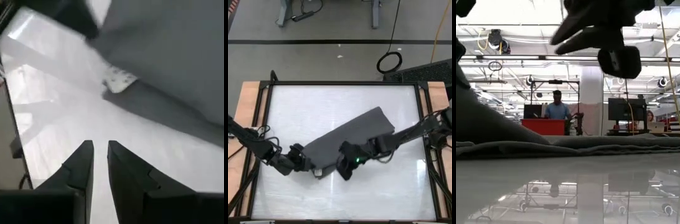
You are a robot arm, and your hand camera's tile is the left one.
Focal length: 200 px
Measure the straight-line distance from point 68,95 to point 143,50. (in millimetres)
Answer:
approx. 125 millimetres
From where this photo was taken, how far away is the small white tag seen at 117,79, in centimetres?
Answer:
approx. 25.5 centimetres
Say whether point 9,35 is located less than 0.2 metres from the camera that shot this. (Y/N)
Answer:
N
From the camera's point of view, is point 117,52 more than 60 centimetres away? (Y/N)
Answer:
N
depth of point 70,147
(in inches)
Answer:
approx. 10.9 inches
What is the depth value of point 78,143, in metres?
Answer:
approx. 0.273 metres
